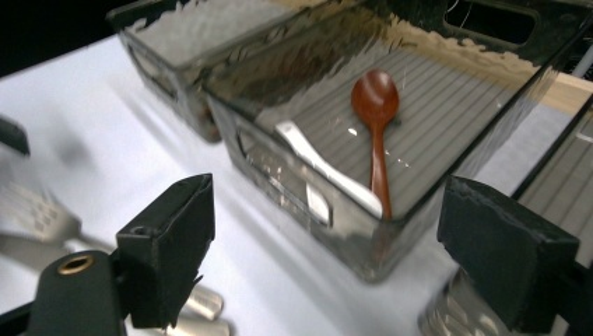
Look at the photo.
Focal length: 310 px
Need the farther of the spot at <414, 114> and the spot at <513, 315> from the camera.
The spot at <414, 114>.
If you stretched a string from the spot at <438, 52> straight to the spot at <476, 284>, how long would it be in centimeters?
30.7 centimeters.
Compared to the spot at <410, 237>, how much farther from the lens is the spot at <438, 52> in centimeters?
16.4 centimeters.
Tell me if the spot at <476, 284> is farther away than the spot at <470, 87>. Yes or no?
No.
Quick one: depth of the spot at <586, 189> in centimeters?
20.7 centimeters.
